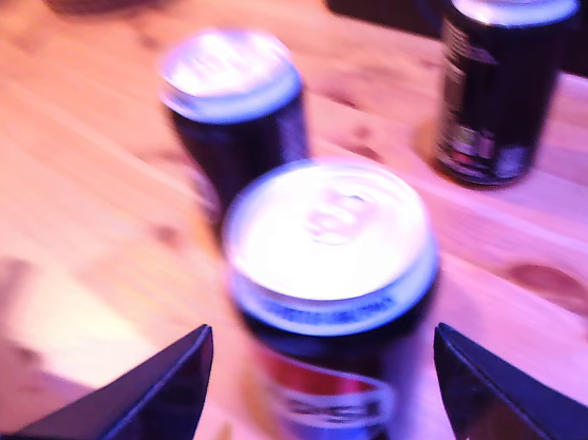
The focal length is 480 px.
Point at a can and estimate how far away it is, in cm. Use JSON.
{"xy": [332, 252], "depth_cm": 12.7}
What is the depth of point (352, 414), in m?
0.147
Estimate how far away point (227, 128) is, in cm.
19.8
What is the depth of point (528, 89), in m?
0.251
